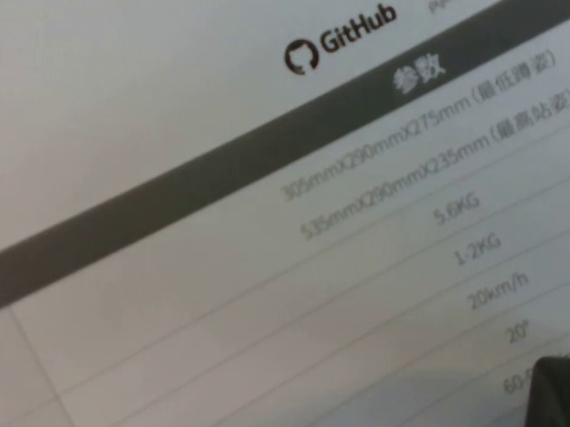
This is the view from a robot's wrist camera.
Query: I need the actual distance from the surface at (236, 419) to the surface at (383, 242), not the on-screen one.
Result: The distance of the surface at (236, 419) from the surface at (383, 242) is about 3.8 cm.
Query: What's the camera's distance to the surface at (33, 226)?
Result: The range from the camera to the surface at (33, 226) is 11.9 cm.
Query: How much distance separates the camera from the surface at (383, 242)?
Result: Looking through the camera, the surface at (383, 242) is about 12.5 cm away.
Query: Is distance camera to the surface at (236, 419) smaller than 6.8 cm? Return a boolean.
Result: False
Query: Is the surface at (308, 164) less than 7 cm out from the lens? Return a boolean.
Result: False
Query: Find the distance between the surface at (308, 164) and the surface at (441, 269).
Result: The distance separating the surface at (308, 164) and the surface at (441, 269) is roughly 2.9 cm.
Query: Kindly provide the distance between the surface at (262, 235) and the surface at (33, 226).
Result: Going straight from the surface at (262, 235) to the surface at (33, 226) covers 3.7 cm.
